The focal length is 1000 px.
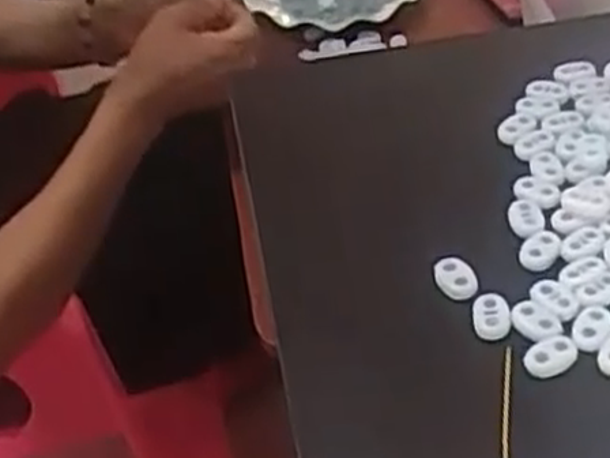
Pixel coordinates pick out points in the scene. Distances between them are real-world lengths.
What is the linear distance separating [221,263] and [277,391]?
52.7cm

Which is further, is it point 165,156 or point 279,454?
point 279,454

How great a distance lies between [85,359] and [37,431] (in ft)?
0.407

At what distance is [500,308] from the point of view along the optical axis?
1.322ft

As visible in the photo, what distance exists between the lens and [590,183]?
0.453 meters

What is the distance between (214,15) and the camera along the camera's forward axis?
807 millimetres

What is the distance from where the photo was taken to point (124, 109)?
801mm

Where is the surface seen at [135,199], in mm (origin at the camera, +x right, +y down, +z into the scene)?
(-131, -22, 807)

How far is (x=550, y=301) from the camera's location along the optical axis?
0.405m

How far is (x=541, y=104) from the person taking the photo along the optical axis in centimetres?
50.8

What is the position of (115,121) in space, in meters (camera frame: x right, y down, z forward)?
(-0.144, -0.081, 0.797)

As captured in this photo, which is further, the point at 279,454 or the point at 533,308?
the point at 279,454

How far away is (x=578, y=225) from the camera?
434 mm

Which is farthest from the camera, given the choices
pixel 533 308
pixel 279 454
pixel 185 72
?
pixel 279 454

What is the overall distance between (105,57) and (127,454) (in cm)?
38.4

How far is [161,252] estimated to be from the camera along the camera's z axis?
0.821 meters

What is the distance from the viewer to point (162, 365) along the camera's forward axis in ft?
2.931

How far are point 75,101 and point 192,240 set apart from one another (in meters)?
0.418

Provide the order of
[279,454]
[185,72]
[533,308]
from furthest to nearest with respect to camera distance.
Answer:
[279,454], [185,72], [533,308]

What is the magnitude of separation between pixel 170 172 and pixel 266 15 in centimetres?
28.5

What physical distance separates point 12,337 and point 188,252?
148mm

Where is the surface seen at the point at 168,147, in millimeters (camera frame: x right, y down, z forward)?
(-105, -62, 803)
